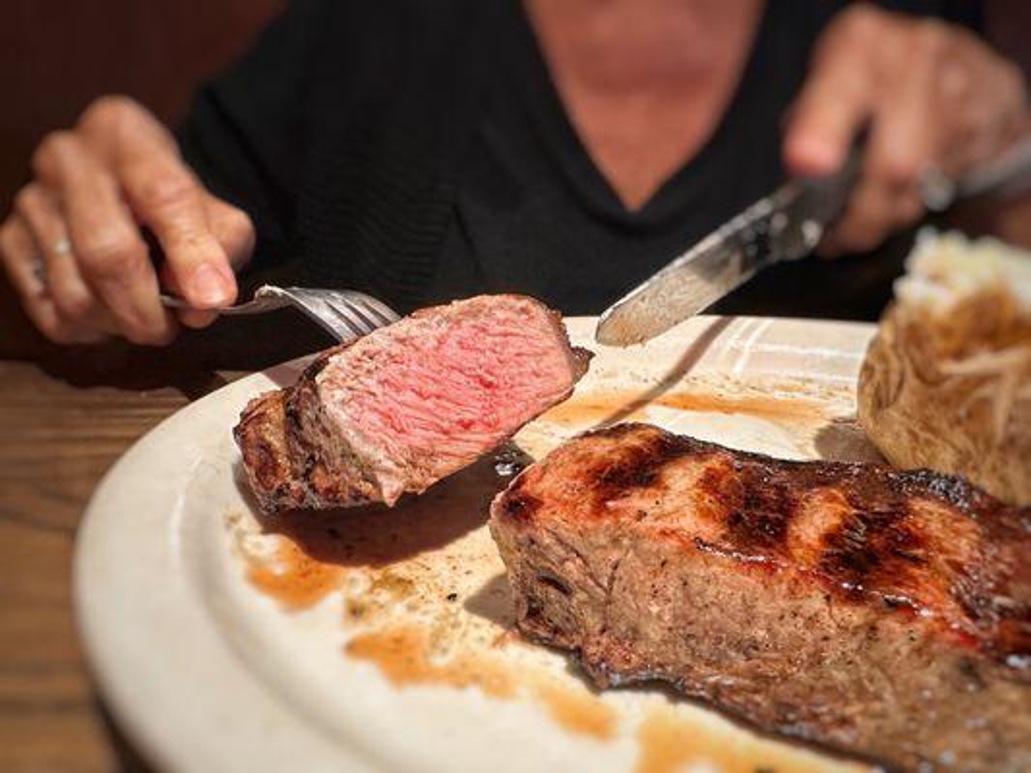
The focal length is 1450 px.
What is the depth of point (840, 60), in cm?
48.2
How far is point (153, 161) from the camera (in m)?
0.43
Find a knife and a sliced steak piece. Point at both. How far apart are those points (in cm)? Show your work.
Knife: at (732, 256), depth ≈ 40.5 cm
Sliced steak piece: at (409, 404), depth ≈ 32.5 cm
Gap in the image plane ≈ 9.4 cm
Depth gap = 40.5 - 32.5 = 8.0 cm
Total distance = √(gap in the image plane² + depth gap²) = √(9.4² + 8.0²) = 12.3 cm
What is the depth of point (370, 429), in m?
0.32
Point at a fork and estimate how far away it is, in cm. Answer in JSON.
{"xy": [314, 306], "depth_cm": 36.5}
